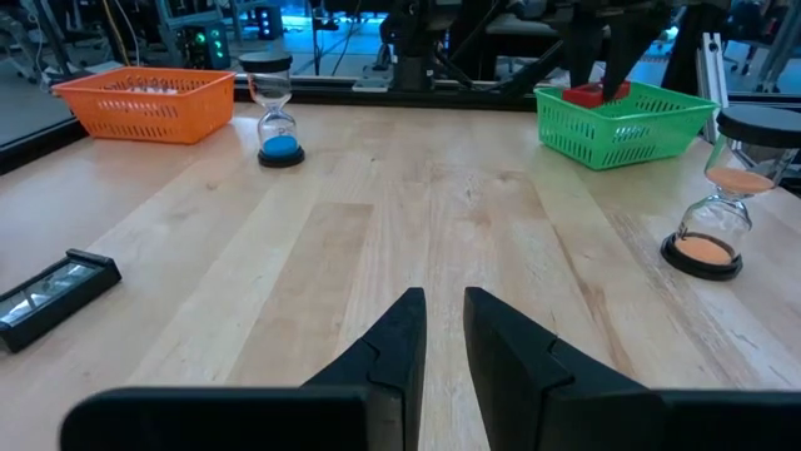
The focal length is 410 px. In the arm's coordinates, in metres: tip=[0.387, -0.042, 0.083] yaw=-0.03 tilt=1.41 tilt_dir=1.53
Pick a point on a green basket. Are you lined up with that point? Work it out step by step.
Green basket: pixel (625, 122)
Where the gripper would land, going straight down: below the picture
Error right in the picture ≈ 0.192 m
Error up in the picture ≈ 0.281 m
Picture right, in the arm's axes = (cos(yaw), sin(yaw)) = (cos(-0.03), sin(-0.03)) = (1.000, -0.030)
Picture up, in the arm's axes = (-sin(yaw), cos(yaw)) = (0.030, 1.000)
Move = error right × picture right + error up × picture up = 0.192 × (1.000, -0.030) + 0.281 × (0.030, 1.000) = (0.200, 0.275) m
Goal = tip + move = (0.387, -0.042) + (0.200, 0.275) = (0.587, 0.233) m
Distance to move = √(0.200² + 0.275²) = 0.340 m
Lined up (within 0.02 m)? 0.340 ≥ 0.02, so no
